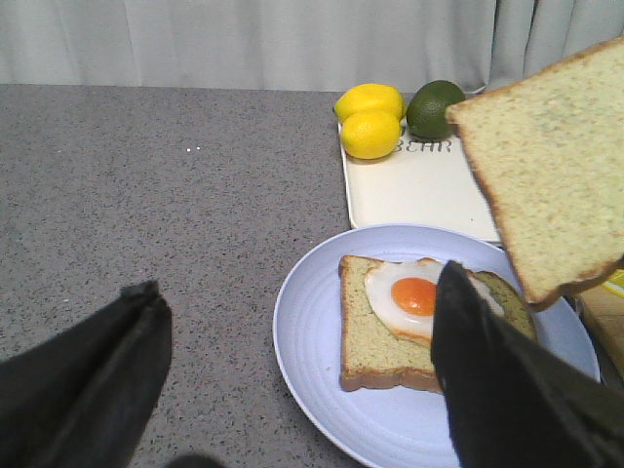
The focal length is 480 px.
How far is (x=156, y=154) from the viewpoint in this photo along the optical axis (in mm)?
576

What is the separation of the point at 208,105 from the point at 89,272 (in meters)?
0.337

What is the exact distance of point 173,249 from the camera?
17.51 inches

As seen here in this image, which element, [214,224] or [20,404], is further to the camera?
[214,224]

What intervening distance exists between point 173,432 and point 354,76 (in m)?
0.563

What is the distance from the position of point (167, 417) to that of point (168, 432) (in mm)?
10

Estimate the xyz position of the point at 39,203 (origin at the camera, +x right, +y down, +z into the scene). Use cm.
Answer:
(-28.0, -0.9, 49.4)

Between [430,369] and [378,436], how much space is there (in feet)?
0.181

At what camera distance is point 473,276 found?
1.295ft

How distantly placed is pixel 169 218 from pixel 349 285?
206mm

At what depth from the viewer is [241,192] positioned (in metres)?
0.518

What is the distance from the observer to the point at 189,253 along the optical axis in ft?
1.446

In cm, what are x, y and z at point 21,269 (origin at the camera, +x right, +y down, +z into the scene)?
(-25.2, 5.0, 41.9)

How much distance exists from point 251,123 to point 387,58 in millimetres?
232

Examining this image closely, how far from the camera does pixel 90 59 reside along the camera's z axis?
69.3 centimetres

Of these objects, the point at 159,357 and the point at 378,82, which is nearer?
the point at 159,357

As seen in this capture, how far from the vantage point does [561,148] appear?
9.00 inches

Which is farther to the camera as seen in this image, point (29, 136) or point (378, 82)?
point (378, 82)

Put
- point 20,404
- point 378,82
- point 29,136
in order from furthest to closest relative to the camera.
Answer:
point 378,82
point 29,136
point 20,404

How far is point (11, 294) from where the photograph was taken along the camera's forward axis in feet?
1.298

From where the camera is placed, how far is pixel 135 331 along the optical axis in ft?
0.302

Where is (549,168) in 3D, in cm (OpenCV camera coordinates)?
(11.1, -2.1, 22.6)

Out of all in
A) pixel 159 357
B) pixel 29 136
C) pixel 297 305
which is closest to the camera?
pixel 159 357
